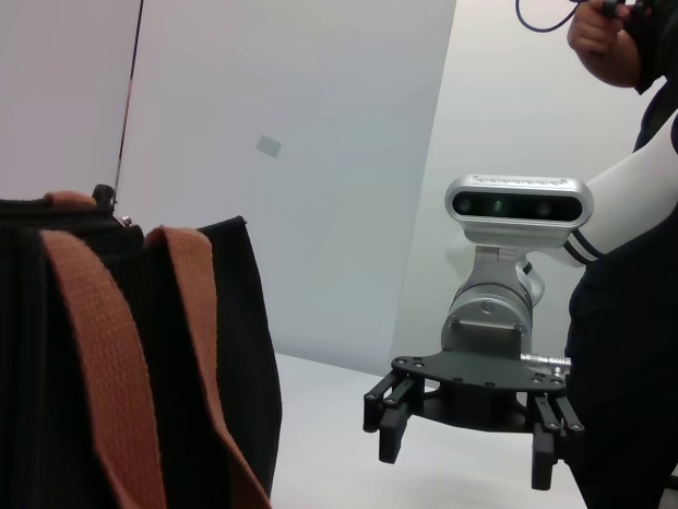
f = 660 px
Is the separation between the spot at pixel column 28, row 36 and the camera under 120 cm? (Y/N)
Y
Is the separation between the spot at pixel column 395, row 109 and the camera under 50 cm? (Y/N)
N
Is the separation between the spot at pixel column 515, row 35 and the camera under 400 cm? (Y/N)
Y
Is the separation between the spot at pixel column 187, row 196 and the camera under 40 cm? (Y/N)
N
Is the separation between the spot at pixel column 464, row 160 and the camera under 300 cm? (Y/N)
Y
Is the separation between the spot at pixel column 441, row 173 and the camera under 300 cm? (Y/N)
Y
